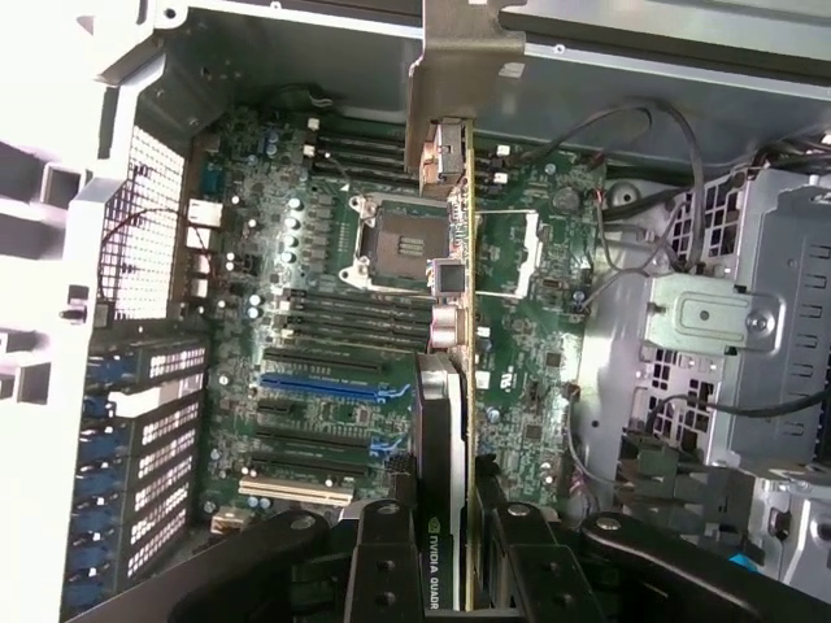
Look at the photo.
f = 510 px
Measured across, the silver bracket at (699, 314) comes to 5cm.
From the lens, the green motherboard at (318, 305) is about 39cm away.
